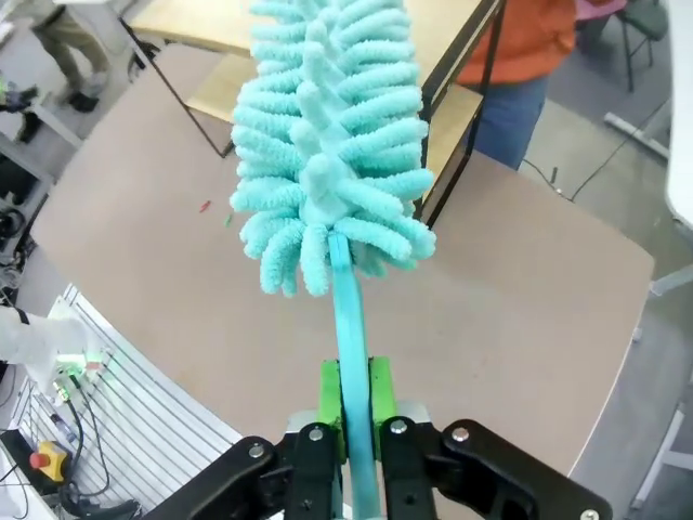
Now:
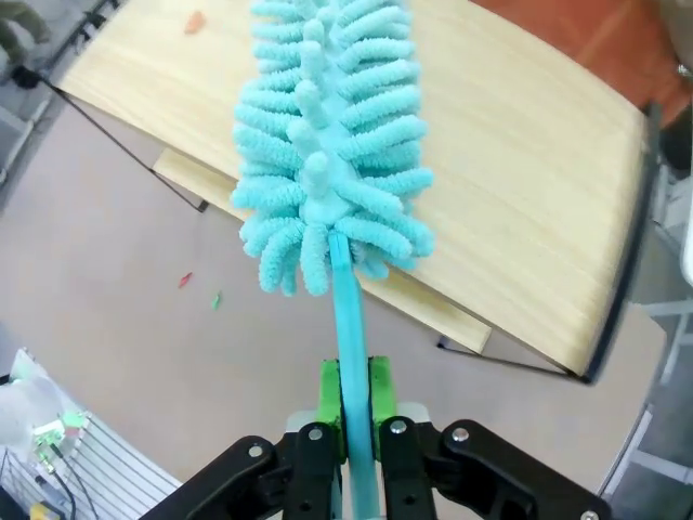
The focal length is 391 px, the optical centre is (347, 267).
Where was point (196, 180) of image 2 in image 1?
[212, 107]
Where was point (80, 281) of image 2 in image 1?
[119, 216]
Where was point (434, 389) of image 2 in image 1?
[408, 292]
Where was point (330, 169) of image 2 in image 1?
moved
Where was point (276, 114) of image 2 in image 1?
moved
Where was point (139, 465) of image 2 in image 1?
[148, 396]
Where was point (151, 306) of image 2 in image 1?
[174, 229]
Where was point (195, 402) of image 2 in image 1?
[199, 305]
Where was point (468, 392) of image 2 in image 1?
[441, 296]
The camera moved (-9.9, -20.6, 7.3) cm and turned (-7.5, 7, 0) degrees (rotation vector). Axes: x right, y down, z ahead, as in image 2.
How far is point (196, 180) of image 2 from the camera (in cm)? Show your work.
Same point in image 1: (212, 107)
Lens distortion: too large to triangulate
Depth by eye ≈ 37.6 cm
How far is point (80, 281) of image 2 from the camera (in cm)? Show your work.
Same point in image 1: (119, 216)
Lens distortion: too large to triangulate
Depth by eye ≈ 52.4 cm
